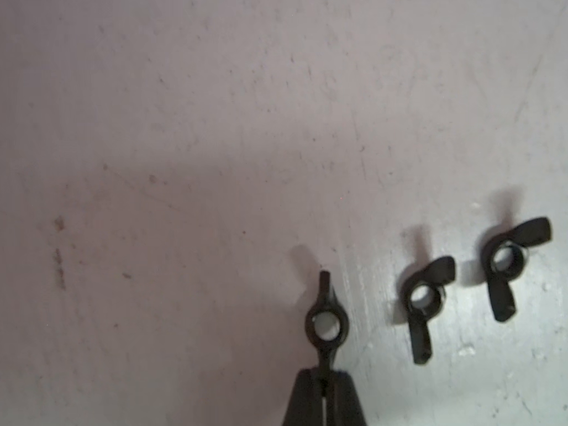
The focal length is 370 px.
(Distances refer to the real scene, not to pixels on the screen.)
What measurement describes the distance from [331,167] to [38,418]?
10.1cm

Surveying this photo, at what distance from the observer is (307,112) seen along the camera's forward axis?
9.4 cm

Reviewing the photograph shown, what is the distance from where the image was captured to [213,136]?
96mm

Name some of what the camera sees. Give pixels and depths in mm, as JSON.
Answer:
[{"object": "worktop", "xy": [81, 87], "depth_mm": 95}, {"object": "wing nut", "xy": [327, 326], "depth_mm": 104}]

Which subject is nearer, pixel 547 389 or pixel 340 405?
pixel 340 405

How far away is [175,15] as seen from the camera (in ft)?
0.30

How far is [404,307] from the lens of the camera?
101mm

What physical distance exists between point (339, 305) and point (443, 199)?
0.129 feet

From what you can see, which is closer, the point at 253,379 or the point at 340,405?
the point at 340,405

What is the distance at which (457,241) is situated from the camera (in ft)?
0.32

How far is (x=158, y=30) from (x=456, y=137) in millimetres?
80

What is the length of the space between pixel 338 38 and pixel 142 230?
6.8cm

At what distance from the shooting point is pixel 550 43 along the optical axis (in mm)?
88

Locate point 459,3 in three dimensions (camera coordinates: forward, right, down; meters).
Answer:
(0.087, 0.045, -0.050)

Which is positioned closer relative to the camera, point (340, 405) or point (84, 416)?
point (340, 405)

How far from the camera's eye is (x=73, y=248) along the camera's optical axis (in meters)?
0.10

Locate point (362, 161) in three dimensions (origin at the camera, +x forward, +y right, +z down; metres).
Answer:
(0.096, 0.021, -0.013)

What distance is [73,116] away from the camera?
3.80 inches
